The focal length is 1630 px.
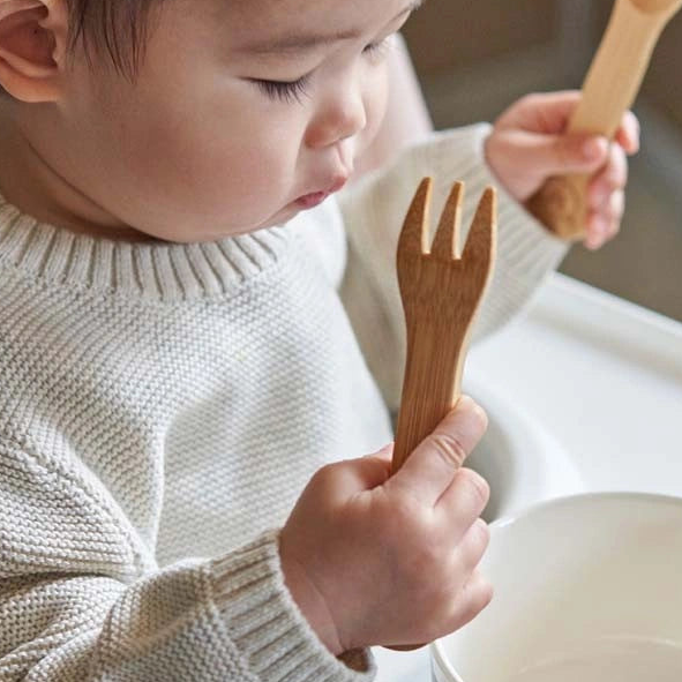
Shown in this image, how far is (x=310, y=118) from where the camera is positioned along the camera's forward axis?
0.61 metres

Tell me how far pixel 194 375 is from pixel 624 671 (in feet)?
0.71

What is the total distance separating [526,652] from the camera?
68 centimetres

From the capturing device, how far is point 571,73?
2.13m

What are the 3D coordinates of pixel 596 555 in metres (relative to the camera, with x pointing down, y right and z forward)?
(0.09, 0.10, 0.66)

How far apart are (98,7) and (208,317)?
0.16 meters

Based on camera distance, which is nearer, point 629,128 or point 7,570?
point 7,570

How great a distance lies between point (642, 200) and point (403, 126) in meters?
1.12

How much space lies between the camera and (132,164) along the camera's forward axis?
62 centimetres

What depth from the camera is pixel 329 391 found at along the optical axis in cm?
73

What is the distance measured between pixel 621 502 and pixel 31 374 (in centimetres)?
24

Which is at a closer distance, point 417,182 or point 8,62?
point 8,62

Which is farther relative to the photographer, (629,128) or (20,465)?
(629,128)

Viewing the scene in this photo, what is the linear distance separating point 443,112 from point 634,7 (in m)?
1.34

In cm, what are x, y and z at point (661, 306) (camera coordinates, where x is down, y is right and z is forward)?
(-4, 36, 185)

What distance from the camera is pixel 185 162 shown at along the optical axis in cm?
61

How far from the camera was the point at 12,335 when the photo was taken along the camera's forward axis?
24.6 inches

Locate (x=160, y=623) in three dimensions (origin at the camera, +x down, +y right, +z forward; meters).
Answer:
(0.10, -0.06, 0.56)

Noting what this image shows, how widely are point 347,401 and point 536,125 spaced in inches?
7.0

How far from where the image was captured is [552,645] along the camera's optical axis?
0.68 metres

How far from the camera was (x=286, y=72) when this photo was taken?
59cm
